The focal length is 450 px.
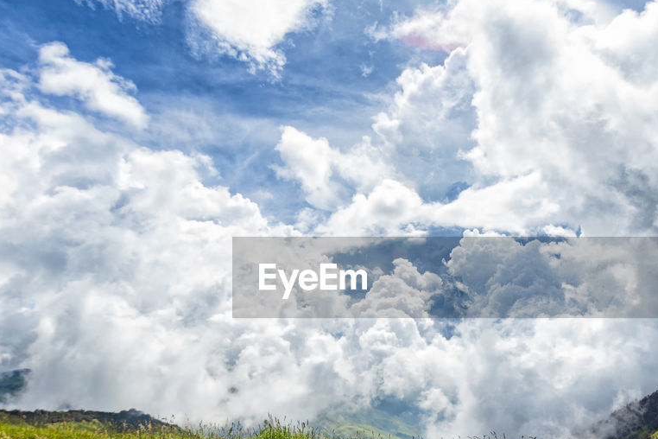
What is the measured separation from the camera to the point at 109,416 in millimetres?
17388

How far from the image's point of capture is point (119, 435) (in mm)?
12736

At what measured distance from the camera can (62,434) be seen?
1276cm

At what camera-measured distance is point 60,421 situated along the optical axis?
17.1 meters

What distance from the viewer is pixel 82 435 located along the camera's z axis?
1304 centimetres

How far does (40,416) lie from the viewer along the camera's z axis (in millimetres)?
17759

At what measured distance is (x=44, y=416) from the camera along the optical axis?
1800 cm
